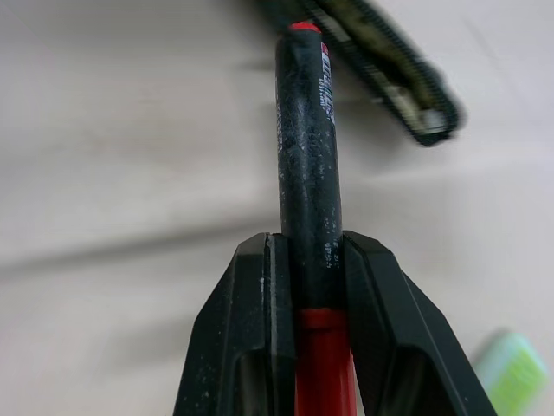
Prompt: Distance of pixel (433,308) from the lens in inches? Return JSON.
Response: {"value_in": 2.6}

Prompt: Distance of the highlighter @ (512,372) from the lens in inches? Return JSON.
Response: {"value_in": 6.2}

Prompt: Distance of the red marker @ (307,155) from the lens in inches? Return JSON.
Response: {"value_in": 3.7}

